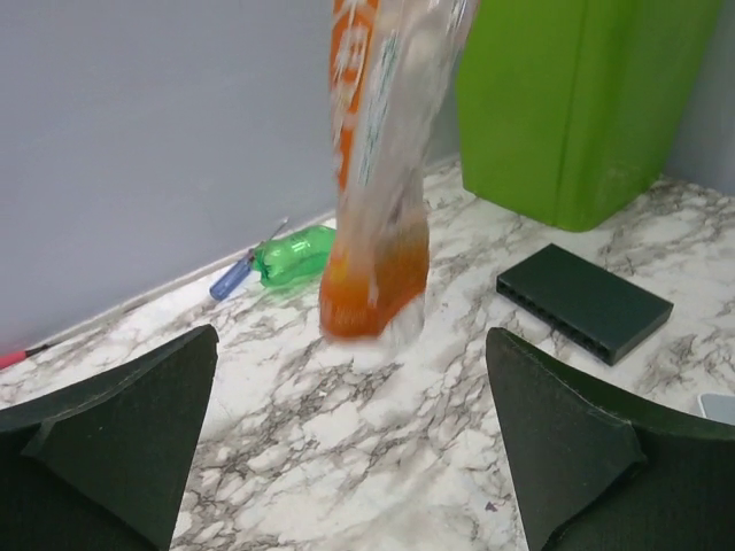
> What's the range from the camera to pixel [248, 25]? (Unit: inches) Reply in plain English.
The camera is separated from pixel [248, 25] by 22.8 in.
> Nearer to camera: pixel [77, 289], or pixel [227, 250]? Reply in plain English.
In the comparison between pixel [77, 289] and pixel [227, 250], the closer to the camera is pixel [77, 289].
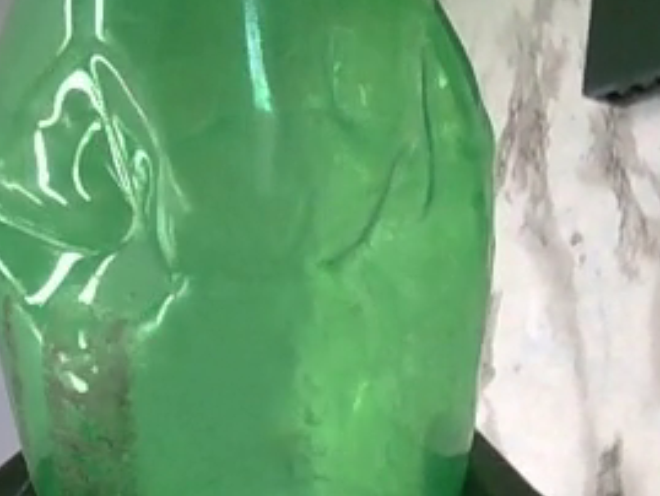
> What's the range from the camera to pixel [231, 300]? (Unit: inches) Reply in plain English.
The camera is separated from pixel [231, 300] by 3.5 in.
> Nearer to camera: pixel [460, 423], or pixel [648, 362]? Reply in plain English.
In the comparison between pixel [460, 423] and pixel [648, 362], the closer to the camera is pixel [460, 423].
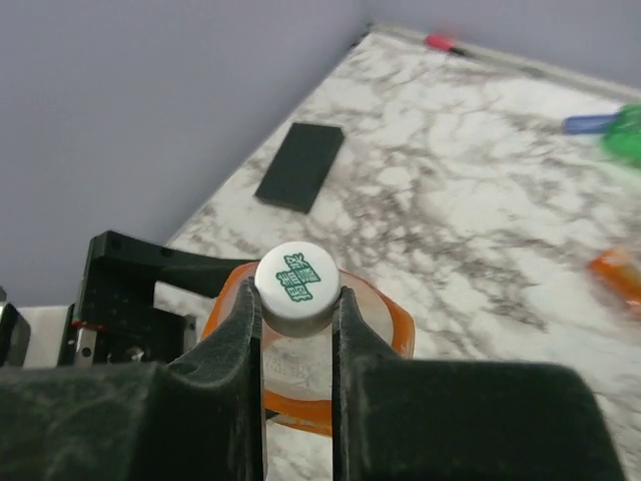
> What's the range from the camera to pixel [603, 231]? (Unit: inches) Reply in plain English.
The camera is separated from pixel [603, 231] by 18.2 in.
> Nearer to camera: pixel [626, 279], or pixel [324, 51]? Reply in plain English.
In the comparison between pixel [626, 279] and pixel [324, 51], the closer to the camera is pixel [626, 279].
